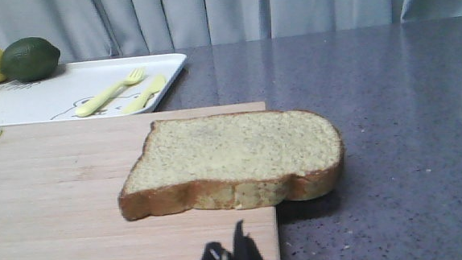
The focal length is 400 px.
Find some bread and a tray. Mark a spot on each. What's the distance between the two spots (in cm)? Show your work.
Bread: at (259, 158), depth ≈ 25.4 cm
Tray: at (14, 102), depth ≈ 54.5 cm
Difference across the image ≈ 31.9 cm
Depth difference = 54.5 − 25.4 = 29.1 cm
Distance = √(difference across the image² + depth difference²) = √(31.9² + 29.1²) = 43.2 cm
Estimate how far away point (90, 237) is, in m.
0.23
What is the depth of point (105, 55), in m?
0.76
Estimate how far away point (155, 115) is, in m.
0.40
